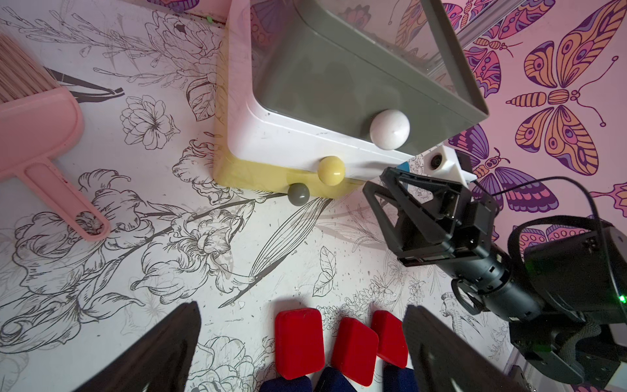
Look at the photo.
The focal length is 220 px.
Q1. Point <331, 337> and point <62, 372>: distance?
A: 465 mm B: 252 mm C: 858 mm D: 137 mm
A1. B

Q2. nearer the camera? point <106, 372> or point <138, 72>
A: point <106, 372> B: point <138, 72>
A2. A

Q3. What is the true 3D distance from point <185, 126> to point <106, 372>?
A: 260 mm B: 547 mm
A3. A

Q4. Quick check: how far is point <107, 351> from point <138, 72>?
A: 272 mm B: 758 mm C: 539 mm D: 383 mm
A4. A

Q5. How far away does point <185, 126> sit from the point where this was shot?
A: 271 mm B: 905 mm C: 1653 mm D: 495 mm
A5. A

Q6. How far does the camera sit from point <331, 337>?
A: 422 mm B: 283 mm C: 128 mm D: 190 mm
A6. B

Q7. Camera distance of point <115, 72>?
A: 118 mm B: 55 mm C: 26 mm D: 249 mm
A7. D

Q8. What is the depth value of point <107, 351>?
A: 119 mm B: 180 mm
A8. B

